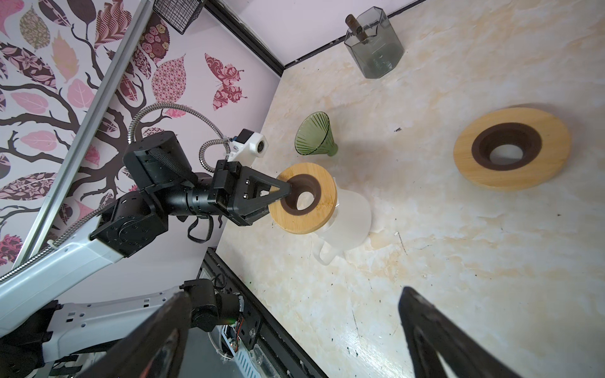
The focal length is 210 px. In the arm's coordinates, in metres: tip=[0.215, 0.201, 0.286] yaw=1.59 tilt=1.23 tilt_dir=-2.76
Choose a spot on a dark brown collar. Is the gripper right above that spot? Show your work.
Dark brown collar: at (290, 203)
Where the gripper would land: (452, 321)
Offset right in the picture ≈ -0.120 m
Offset up in the picture ≈ 0.140 m
Picture right, in the arm's axes = (cos(yaw), sin(yaw)) = (cos(1.59), sin(1.59)) = (-0.019, 1.000)
Picture up, in the arm's axes = (-sin(yaw), cos(yaw)) = (-1.000, -0.019)
Move = offset right × picture right + offset up × picture up = -0.120 × (-0.019, 1.000) + 0.140 × (-1.000, -0.019) = (-0.138, -0.123) m
Target = tip + move = (0.215, 0.201) + (-0.138, -0.123) = (0.077, 0.078) m
Distance to move = √((-0.138)² + (-0.123)²) = 0.185 m
Lined up (within 0.02 m)? 0.185 ≥ 0.02, so no
